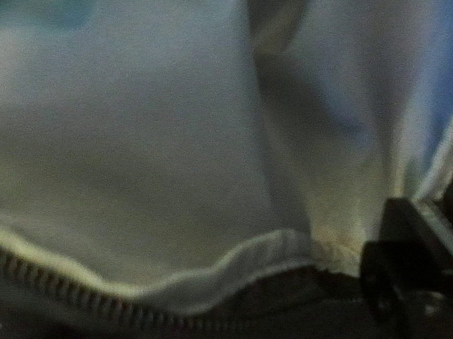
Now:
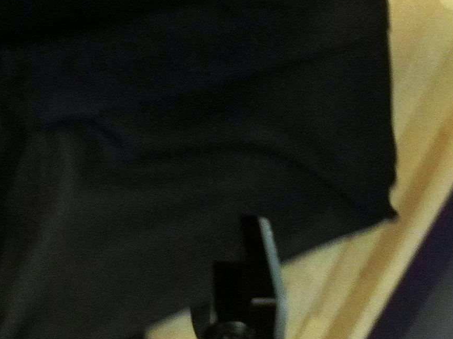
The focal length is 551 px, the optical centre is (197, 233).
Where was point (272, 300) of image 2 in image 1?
on the gripper
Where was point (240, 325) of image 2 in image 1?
on the gripper
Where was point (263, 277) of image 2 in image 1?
on the gripper
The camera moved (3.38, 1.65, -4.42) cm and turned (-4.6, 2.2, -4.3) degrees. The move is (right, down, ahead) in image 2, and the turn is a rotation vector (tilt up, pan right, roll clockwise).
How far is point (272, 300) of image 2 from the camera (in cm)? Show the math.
Same point in image 1: it moves with the camera, so can't triangulate
Depth by eye ≈ 12.3 cm
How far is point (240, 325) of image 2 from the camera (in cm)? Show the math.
Same point in image 1: it moves with the camera, so can't triangulate
Depth by eye ≈ 11.9 cm
